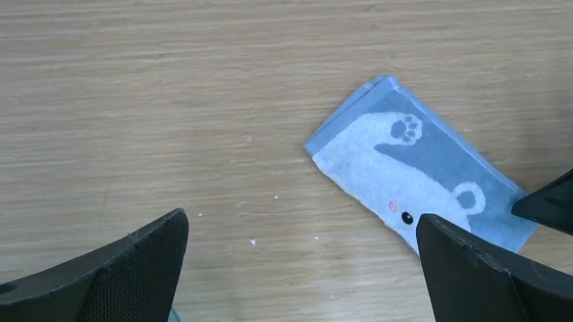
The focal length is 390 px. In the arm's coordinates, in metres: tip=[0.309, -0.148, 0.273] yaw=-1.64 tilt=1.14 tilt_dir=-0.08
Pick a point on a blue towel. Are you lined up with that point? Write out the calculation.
Blue towel: pixel (385, 147)
Going straight down, the gripper lands at: (304, 257)
Offset right in the image ≈ 0.085 m
Offset up in the image ≈ 0.113 m
Image right, in the arm's axes = (cos(yaw), sin(yaw)) = (cos(-1.64), sin(-1.64)) = (-0.069, -0.998)
Image up, in the arm's axes = (-sin(yaw), cos(yaw)) = (0.998, -0.069)
Move = offset right * image right + offset up * image up = 0.085 * (-0.069, -0.998) + 0.113 * (0.998, -0.069) = (0.107, -0.093) m
Goal = tip + move = (0.309, -0.148) + (0.107, -0.093) = (0.416, -0.241) m
Length of the move = sqrt(0.107^2 + (-0.093)^2) = 0.142 m
Lined up (within 0.02 m)? 0.142 >= 0.02, so no
